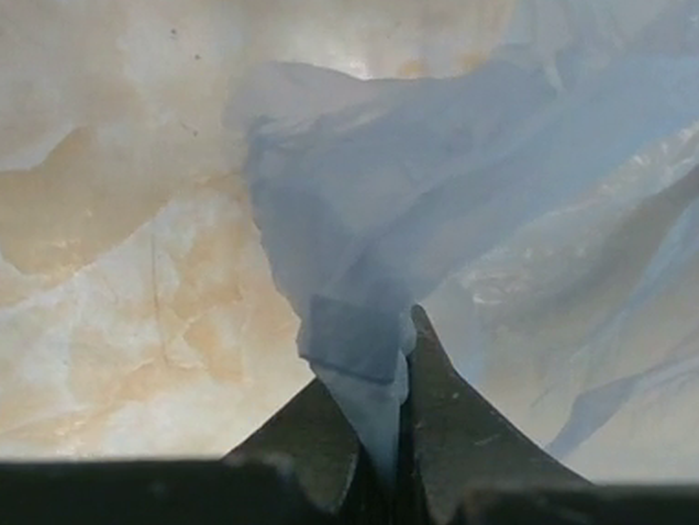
less depth (the spot at 164,358 vs the spot at 26,142) - The spot at 26,142.
dist the spot at 288,153 to the spot at 479,103 - 5 cm.
the spot at 171,301 depth from viewpoint - 18 cm.
farther from lens, the spot at 479,103 or the spot at 70,13 - The spot at 479,103.
the spot at 166,155 camera depth - 16 cm.
the spot at 70,13 ↔ the spot at 171,301 distance - 7 cm.
